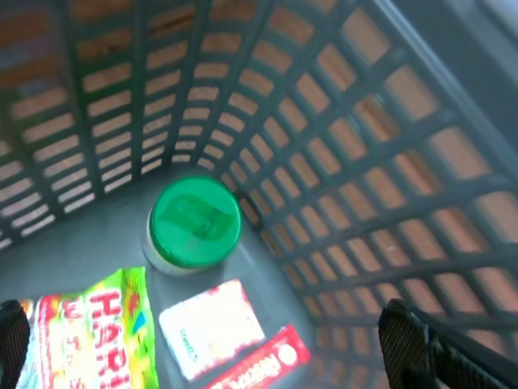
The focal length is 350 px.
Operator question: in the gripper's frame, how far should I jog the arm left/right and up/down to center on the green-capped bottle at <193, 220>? 1.0 centimetres left; 5.6 centimetres down.
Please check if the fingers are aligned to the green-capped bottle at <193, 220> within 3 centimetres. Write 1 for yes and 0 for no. 0
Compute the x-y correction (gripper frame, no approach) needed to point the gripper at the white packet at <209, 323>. 0.1 centimetres right; 15.1 centimetres down.
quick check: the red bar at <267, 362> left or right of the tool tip Right.
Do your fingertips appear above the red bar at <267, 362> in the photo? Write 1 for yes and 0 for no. 1.
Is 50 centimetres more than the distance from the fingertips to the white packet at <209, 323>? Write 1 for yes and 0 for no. 1
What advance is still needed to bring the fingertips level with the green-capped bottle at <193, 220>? 14.8 centimetres.
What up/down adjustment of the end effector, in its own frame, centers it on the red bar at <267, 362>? 19.1 centimetres down.
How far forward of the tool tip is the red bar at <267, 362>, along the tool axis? 13.8 centimetres.
